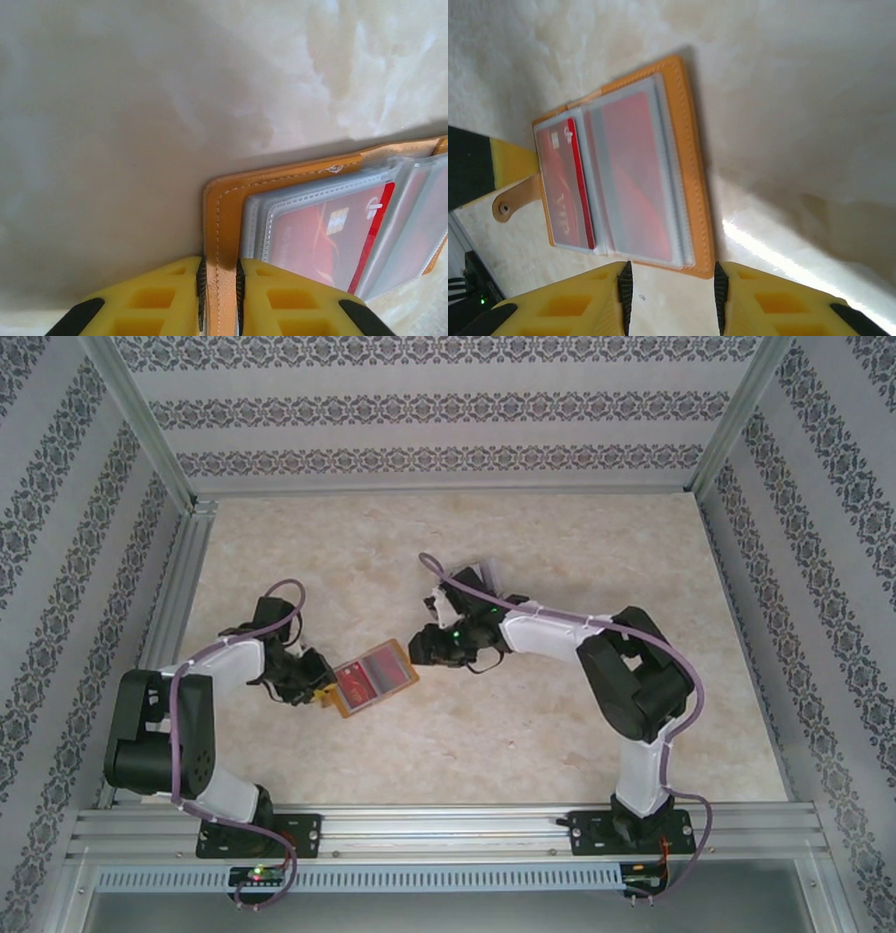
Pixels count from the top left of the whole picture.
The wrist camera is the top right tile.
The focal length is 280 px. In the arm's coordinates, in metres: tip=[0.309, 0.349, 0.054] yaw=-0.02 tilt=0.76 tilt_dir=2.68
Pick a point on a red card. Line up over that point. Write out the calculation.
Red card: pixel (563, 189)
Where the gripper would land: (732, 238)
Gap right in the picture ~ -0.123 m
Gap up in the picture ~ 0.008 m
Picture right, in the arm's axes = (cos(yaw), sin(yaw)) = (cos(-0.02), sin(-0.02)) = (1.000, -0.020)
Picture up, in the arm's axes = (-sin(yaw), cos(yaw)) = (0.020, 1.000)
Move = gap right * picture right + gap up * picture up = -0.123 * (1.000, -0.020) + 0.008 * (0.020, 1.000) = (-0.123, 0.010) m
Target = tip + move = (0.309, 0.349) + (-0.123, 0.010) = (0.186, 0.359) m
Length of the move = sqrt((-0.123)**2 + 0.010**2) = 0.123 m
Already lined up (within 0.02 m)? 0.123 >= 0.02, so no
